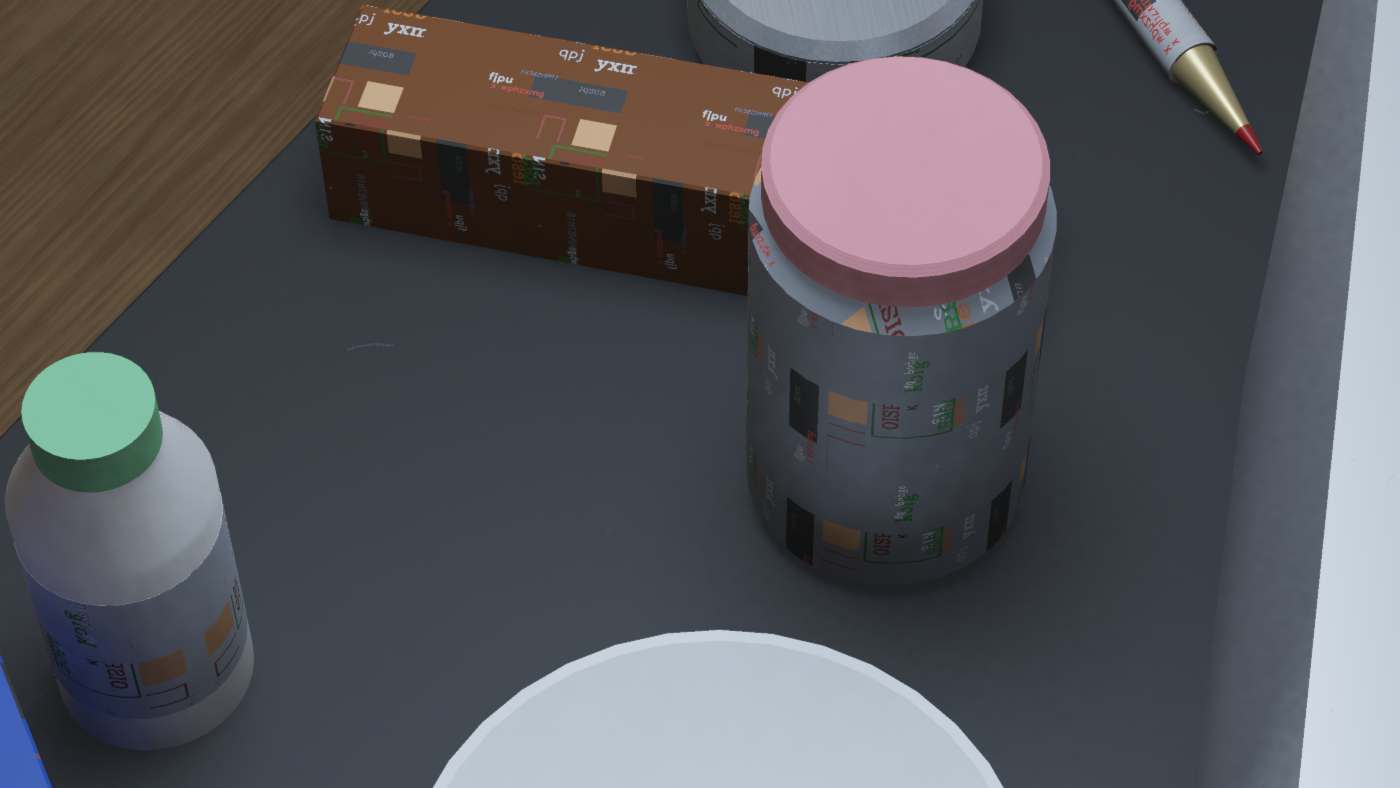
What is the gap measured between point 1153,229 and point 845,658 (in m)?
0.180

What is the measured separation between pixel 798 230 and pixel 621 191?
13.7cm

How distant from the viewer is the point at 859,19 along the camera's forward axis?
3.041ft

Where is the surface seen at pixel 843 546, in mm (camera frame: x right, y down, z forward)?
(36, 38, 840)

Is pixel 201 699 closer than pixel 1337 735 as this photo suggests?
No

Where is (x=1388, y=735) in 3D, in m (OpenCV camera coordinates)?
(0.101, 0.050, 0.493)

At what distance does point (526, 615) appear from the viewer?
85.3 cm

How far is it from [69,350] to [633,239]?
35.44 inches

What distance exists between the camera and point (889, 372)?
2.554ft

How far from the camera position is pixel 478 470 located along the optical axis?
88.0 centimetres

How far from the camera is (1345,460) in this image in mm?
523

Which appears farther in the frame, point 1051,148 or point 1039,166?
point 1051,148

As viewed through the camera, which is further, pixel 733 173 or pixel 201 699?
pixel 733 173

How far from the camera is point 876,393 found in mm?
786

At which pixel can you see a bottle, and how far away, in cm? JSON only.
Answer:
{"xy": [127, 557], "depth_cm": 76.7}

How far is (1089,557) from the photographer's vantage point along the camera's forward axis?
863mm

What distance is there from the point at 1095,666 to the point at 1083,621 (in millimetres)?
14

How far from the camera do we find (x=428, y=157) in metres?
0.898
